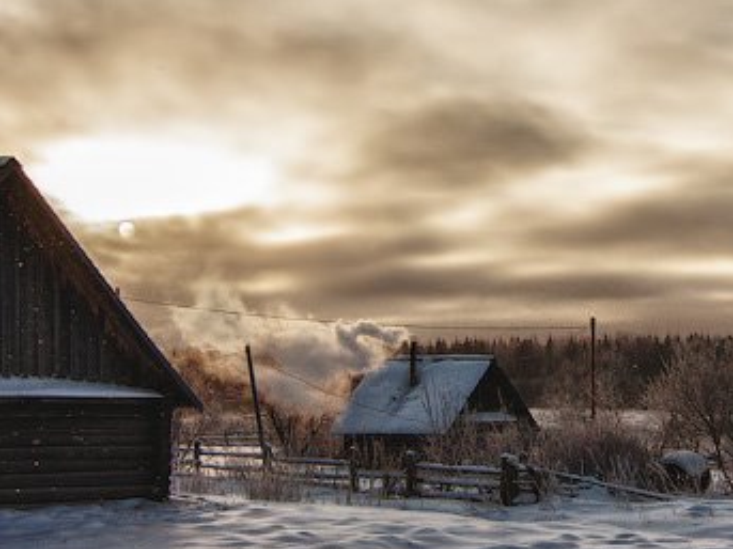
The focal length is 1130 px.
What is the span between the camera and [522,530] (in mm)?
14864

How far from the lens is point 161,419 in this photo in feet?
67.5

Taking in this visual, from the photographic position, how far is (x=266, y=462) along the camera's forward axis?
26384mm

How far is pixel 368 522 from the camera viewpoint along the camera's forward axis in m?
15.7

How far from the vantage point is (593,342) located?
4699 centimetres

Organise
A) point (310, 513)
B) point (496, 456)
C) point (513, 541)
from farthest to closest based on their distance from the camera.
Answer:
point (496, 456)
point (310, 513)
point (513, 541)

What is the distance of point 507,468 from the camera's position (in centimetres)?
2104

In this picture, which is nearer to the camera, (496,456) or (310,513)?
(310,513)

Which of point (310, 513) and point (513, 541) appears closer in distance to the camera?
point (513, 541)

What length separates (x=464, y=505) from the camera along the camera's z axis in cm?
2149

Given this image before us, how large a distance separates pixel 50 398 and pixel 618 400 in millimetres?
16122

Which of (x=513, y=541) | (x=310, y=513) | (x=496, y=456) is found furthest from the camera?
(x=496, y=456)

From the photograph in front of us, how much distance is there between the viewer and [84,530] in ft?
50.2

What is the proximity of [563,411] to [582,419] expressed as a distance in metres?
4.46

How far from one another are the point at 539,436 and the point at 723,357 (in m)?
4.98

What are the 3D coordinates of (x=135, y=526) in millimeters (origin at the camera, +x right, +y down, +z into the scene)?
(-3082, 3432, 15769)

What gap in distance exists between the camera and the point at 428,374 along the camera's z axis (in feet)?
121

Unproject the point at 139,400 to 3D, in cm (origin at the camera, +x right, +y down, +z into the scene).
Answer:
(-390, 222, 2029)

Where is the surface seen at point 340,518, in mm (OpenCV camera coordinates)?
(-335, 3569, 16657)

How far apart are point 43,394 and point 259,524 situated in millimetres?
4852

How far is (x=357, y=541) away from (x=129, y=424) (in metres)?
8.35

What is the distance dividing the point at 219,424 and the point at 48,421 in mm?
43275
